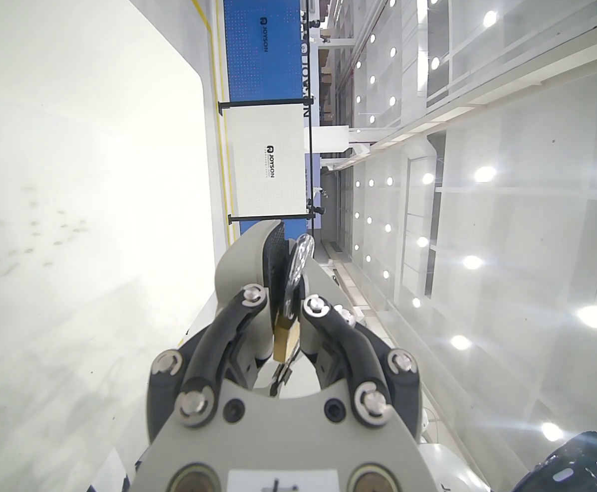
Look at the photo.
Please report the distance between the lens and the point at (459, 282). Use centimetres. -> 465.0 cm.
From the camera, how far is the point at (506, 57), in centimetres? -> 315.6 cm.
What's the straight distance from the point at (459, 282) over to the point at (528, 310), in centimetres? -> 121.8 cm.
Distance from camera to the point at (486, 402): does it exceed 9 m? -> Nope.
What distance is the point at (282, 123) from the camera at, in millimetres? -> 2940 mm.
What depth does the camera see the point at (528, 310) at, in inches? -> 138.8 in.
